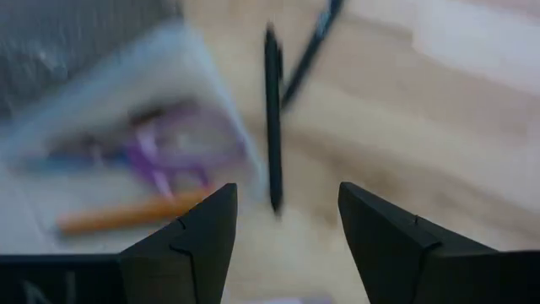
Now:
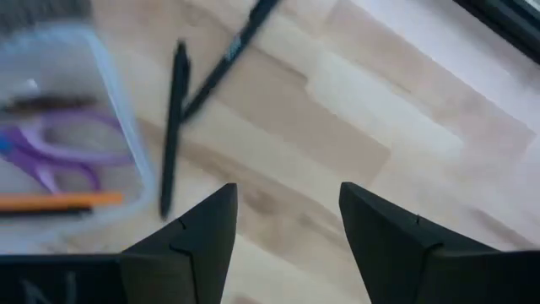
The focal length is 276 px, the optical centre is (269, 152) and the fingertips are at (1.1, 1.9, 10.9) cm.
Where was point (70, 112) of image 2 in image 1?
[177, 116]
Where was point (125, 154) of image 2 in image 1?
[237, 148]
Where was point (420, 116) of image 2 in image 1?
out of view
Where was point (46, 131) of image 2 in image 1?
[158, 137]
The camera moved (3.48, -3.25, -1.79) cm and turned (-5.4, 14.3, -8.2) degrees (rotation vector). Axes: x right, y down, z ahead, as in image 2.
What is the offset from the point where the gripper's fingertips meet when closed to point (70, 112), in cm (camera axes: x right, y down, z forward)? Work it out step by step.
Match in image 1: (177, 116)
Lens distortion: small
Without the rotation = (177, 116) rotated by (5.4, -14.3, 8.2) degrees = (98, 63)
Shift in y = 63 - 112 = -49 px
Pixels from centre = 63 - 152 = -89 px
Depth = (focal length * move down - pixels from centre * move ahead) / shift = (276 * (-3.25) - (-89) * (-1.79)) / (-49) = (-897 - 159.31) / (-49) = -1056.31 / (-49) = 21.6 cm
Right of the camera: about -15.9 cm
Down from the camera: about -3.2 cm
Offset = (right, down, depth) - fingertips = (-15.9, -3.2, 21.6) - (1.1, 1.9, 10.9) = (-17.0, -5.1, 10.7) cm
Between the fingers? no
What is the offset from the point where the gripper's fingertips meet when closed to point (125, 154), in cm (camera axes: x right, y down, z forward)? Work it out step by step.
Match in image 1: (237, 148)
Lens distortion: small
Without the rotation = (237, 148) rotated by (5.4, -14.3, 8.2) degrees = (166, 111)
Shift in y = 111 - 154 = -43 px
Pixels from centre = 111 - 152 = -41 px
Depth = (focal length * move down - pixels from centre * move ahead) / shift = (276 * (-3.25) - (-41) * (-1.79)) / (-43) = (-897 - 73.39) / (-43) = -970.39 / (-43) = 22.6 cm
Right of the camera: about -12.0 cm
Down from the camera: about 0.1 cm
Offset = (right, down, depth) - fingertips = (-12.0, 0.1, 22.6) - (1.1, 1.9, 10.9) = (-13.1, -1.8, 11.7) cm
Between the fingers? no
